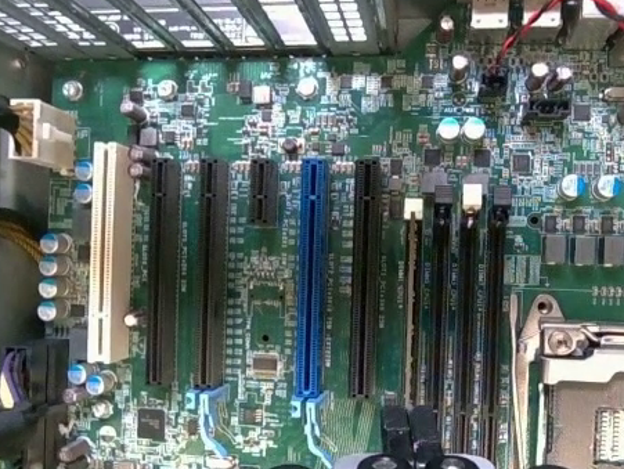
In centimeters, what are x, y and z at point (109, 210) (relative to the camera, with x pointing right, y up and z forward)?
(-7.7, 0.9, 21.7)

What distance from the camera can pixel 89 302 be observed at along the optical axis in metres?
0.215

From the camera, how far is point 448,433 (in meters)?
0.197

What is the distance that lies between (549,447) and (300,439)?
0.311 feet

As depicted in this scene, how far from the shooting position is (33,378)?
0.699ft

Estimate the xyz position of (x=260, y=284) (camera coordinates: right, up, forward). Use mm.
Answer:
(-20, -20, 219)

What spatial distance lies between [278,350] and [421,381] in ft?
0.187

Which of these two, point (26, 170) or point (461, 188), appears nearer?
point (461, 188)

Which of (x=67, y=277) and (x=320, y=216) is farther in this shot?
(x=67, y=277)

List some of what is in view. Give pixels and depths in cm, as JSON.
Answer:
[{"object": "motherboard", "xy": [253, 109], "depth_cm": 22.4}, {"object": "processor socket", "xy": [619, 414], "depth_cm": 18.5}]

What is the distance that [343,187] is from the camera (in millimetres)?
214

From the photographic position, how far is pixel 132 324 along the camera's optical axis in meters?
0.216

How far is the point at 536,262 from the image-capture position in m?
0.197

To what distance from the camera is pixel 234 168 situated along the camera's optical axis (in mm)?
224

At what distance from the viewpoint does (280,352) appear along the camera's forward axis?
0.707ft

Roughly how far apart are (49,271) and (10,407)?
0.062 meters

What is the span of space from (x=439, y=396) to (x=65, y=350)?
152 millimetres
